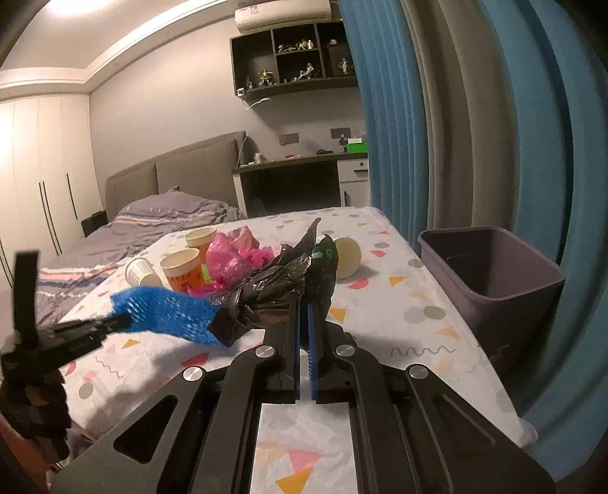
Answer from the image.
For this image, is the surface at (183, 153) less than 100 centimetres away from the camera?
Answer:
no
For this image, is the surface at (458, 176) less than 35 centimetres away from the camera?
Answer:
no
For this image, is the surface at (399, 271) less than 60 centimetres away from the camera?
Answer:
yes
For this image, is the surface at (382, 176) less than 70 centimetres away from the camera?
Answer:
no
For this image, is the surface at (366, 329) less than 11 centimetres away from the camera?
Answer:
no
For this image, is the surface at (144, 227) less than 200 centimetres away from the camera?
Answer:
yes
